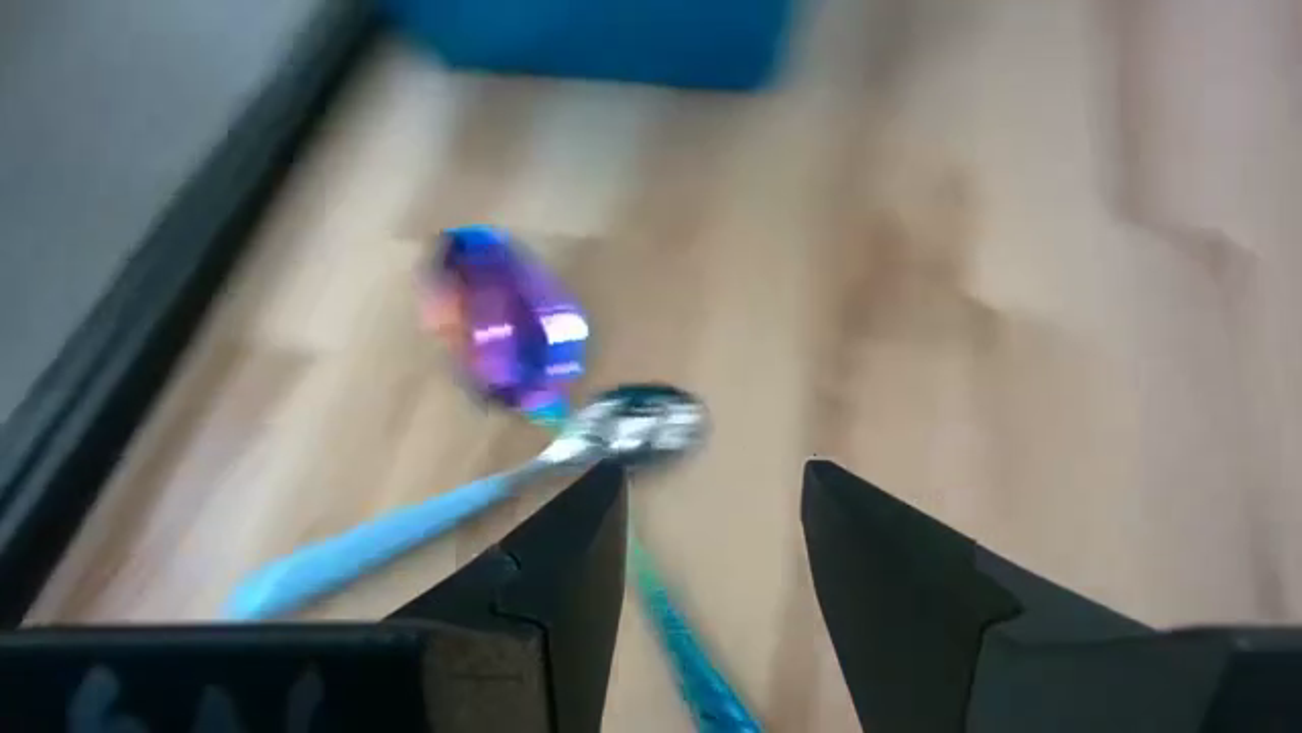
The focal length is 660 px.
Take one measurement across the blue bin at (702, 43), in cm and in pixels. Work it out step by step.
Physical size ≈ 15.2 cm
Edges: (430, 44), (784, 44)
Size in pixels = 784 - 430 = 354 px
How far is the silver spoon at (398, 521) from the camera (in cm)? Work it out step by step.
Physical size ≈ 15.7 cm
Edges: (237, 587), (699, 400)
Size in pixels = √((699 - 237)² + (587 - 400)²) = 498 px
Distance from the camera = focal length · physical size / size in pixels = 660 · 15.7 / 498 = 20.8 cm
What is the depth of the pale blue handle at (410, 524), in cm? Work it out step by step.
Physical size ≈ 10.1 cm
Edges: (227, 612), (524, 470)
Size in pixels = √((524 - 227)² + (612 - 470)²) = 329 px
Distance from the camera = focal length · physical size / size in pixels = 660 · 10.1 / 329 = 20.3 cm
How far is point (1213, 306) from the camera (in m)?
0.219
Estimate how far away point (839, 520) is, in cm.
8.8
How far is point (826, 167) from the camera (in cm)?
25.7
